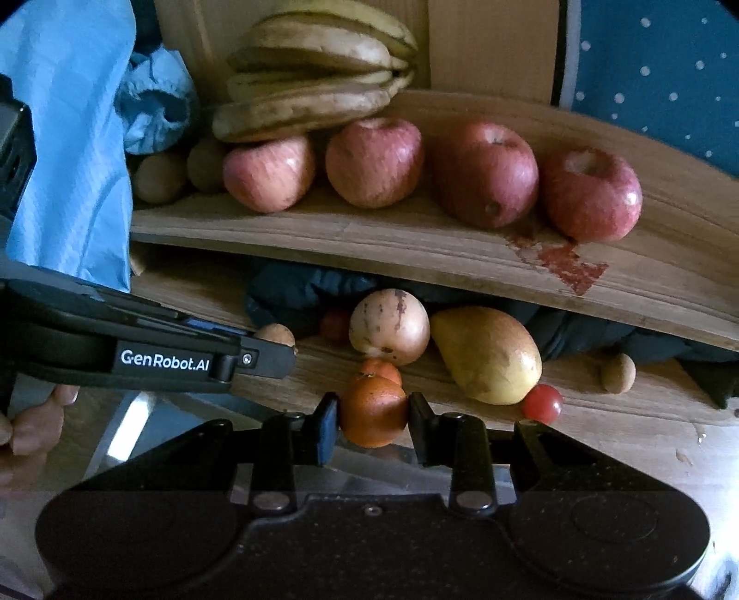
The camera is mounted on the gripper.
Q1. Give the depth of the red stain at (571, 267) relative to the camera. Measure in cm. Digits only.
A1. 18.2

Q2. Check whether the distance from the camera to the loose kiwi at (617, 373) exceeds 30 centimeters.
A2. no

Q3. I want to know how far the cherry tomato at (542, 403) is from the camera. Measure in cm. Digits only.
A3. 18.3

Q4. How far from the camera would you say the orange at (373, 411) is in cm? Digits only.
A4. 13.1

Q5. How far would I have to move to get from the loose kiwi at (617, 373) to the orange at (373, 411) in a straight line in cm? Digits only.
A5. 17.1

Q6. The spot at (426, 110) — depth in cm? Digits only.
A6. 20.9

